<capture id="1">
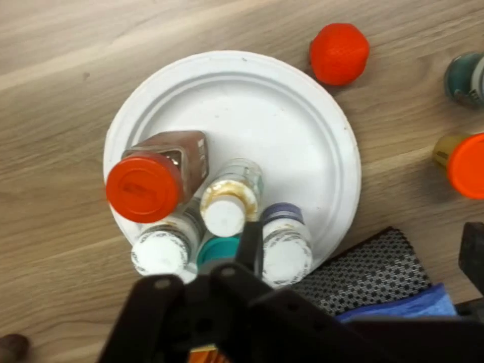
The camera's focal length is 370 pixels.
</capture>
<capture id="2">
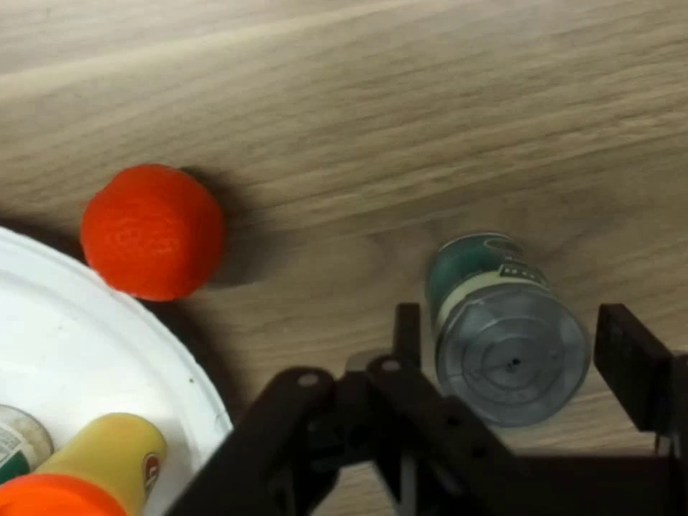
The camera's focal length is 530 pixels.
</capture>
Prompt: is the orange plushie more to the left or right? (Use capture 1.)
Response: right

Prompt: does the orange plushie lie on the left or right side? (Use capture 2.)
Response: left

